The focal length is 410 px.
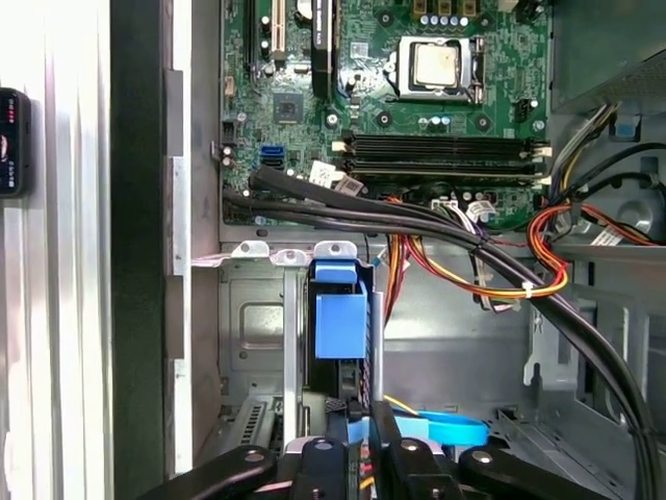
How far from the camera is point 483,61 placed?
305 millimetres

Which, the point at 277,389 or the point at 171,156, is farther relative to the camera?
the point at 277,389

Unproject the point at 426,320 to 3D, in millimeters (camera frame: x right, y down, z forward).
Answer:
(74, 52, 327)

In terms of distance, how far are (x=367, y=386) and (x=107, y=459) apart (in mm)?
265

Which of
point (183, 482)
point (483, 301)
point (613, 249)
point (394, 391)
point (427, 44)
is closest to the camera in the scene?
point (183, 482)

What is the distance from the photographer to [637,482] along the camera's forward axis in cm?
19.9

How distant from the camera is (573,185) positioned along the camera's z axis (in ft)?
0.978

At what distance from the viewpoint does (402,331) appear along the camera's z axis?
326 millimetres

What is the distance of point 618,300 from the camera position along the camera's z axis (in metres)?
0.236

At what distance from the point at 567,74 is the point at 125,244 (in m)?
0.319

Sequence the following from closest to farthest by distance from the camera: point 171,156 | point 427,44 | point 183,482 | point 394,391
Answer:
point 183,482 → point 171,156 → point 427,44 → point 394,391

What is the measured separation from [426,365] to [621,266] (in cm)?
15.5

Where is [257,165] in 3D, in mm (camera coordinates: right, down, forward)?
(-55, -66, 300)

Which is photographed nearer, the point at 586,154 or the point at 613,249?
the point at 613,249

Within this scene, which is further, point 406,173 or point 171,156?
point 406,173

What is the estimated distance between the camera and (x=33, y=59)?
12.16 inches

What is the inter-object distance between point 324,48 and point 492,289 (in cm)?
16.7

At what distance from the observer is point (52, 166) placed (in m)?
0.313

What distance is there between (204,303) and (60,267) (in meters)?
0.134

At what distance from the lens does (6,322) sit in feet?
1.036

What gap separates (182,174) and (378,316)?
0.320 feet

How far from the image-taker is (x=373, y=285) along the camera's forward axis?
18.0cm

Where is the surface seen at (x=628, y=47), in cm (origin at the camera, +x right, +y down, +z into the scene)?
(17.5, -12.3, 24.1)
